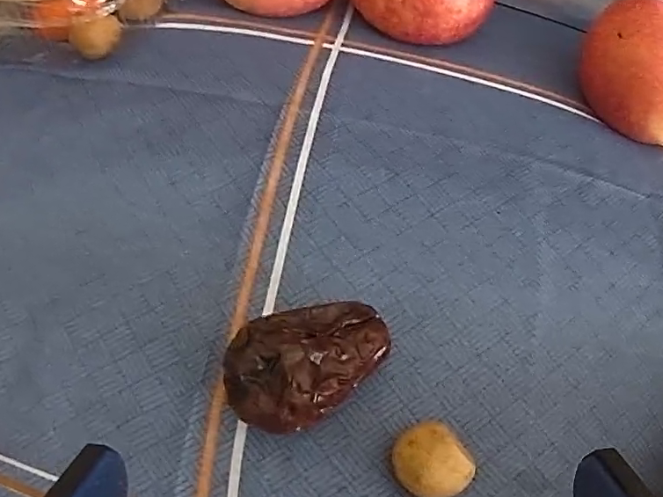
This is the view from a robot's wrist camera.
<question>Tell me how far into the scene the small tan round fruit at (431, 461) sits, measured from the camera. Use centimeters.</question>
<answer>Maybe 15.7 cm.</answer>
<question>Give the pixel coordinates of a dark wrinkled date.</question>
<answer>(304, 366)</answer>
